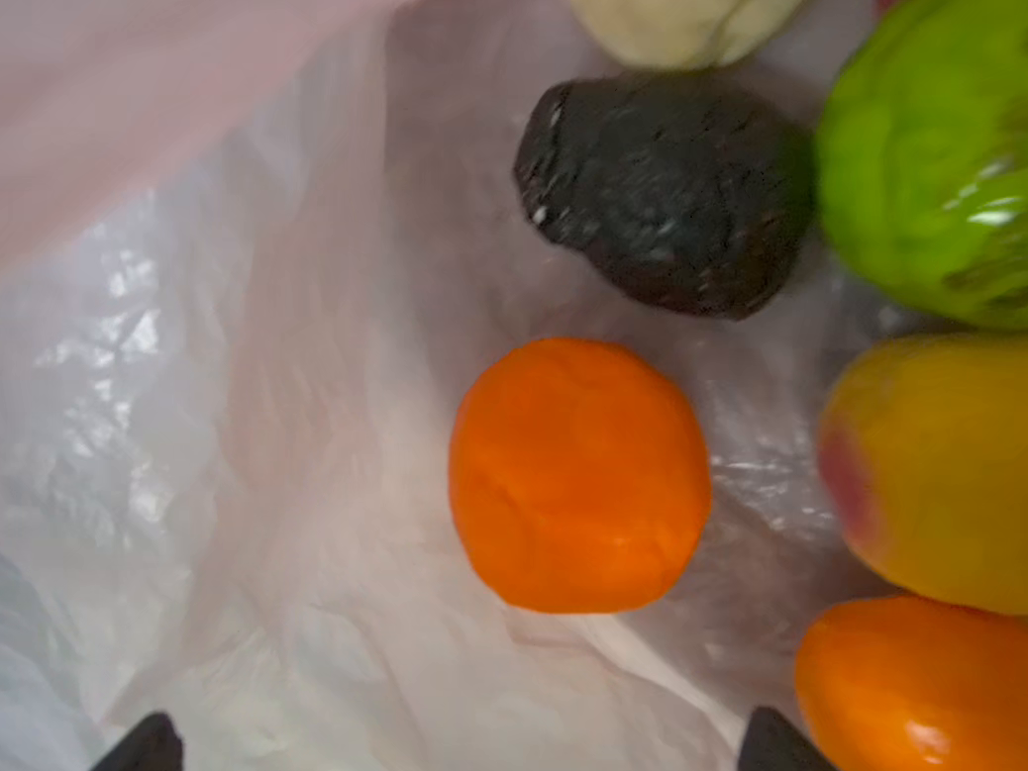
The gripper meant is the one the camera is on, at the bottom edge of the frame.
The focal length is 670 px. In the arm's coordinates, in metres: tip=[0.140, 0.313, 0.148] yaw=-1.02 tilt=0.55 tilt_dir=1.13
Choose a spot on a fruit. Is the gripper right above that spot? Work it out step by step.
Fruit: at (577, 477)
Where the gripper would land: (558, 583)
Gap right in the picture: about 0.004 m
Gap up in the picture: about 0.024 m
Picture right, in the arm's axes = (cos(yaw), sin(yaw)) = (cos(-1.02), sin(-1.02)) = (0.523, -0.852)
Picture up, in the arm's axes = (-sin(yaw), cos(yaw)) = (0.852, 0.523)
Move = gap right * picture right + gap up * picture up = 0.004 * (0.523, -0.852) + 0.024 * (0.852, 0.523) = (0.023, 0.009) m
Target = tip + move = (0.140, 0.313) + (0.023, 0.009) = (0.163, 0.322) m
Length of the move = sqrt(0.023^2 + 0.009^2) = 0.025 m
Lined up (within 0.02 m)? 0.025 >= 0.02, so no
